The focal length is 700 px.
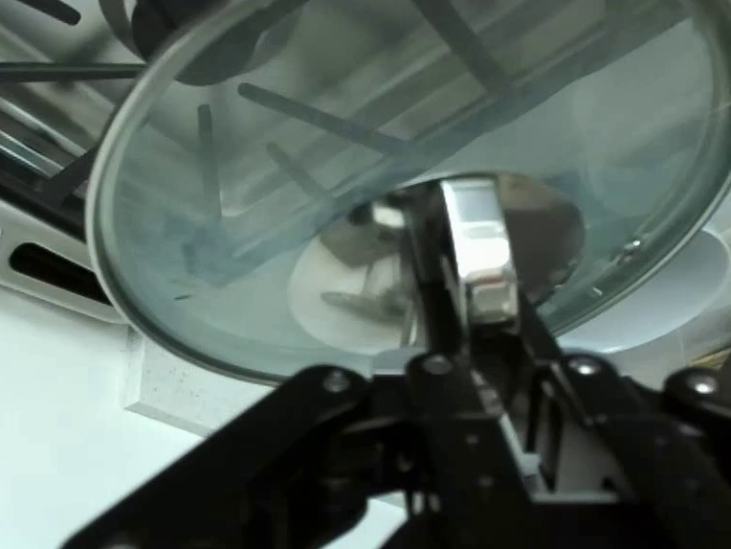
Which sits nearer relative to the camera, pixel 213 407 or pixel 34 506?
pixel 34 506

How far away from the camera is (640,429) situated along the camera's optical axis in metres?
0.103

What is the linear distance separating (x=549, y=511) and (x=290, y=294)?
0.114 meters

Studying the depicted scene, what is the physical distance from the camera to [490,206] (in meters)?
0.165

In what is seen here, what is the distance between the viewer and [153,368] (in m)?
0.527

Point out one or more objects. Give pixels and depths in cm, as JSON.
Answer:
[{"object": "lid", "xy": [314, 100], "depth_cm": 15.4}]

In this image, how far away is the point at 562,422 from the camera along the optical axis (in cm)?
11.9

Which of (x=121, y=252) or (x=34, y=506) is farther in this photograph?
(x=34, y=506)

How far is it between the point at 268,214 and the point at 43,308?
0.370m

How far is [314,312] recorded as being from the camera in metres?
0.201

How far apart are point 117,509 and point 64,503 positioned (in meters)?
0.415

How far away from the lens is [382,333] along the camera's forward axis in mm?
206

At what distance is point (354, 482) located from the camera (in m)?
0.124

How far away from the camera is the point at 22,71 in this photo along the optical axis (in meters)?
0.342

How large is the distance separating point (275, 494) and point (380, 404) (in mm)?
29

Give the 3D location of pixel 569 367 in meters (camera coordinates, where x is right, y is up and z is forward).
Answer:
(0.036, -0.017, 0.128)

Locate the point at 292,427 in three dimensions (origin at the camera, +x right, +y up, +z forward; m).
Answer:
(-0.011, -0.023, 0.108)

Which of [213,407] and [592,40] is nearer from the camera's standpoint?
[592,40]
